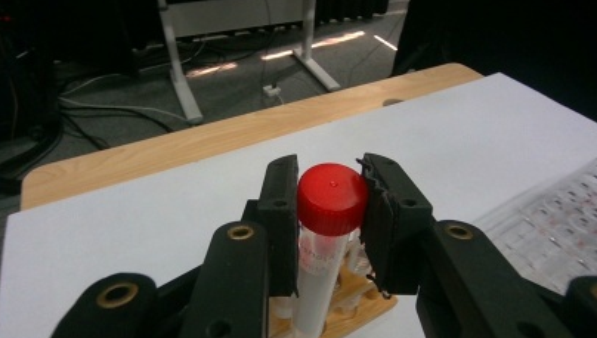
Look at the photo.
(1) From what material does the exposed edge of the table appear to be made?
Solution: The exposed edge of the table appears to be made of light-coloured wood or a wood-effect laminate.
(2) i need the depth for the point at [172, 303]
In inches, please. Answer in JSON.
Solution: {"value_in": 2.5}
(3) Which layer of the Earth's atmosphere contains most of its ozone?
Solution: The stratosphere
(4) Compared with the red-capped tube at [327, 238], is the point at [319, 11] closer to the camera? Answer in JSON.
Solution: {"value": false}
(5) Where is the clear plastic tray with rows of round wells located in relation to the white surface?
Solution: The clear tray rests on the white surface, towards the right side of the view.
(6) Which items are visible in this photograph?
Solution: Gripper, capped tube, wooden holder, clear tray, table, cables
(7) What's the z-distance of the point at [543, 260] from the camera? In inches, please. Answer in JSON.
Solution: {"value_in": 12.5}
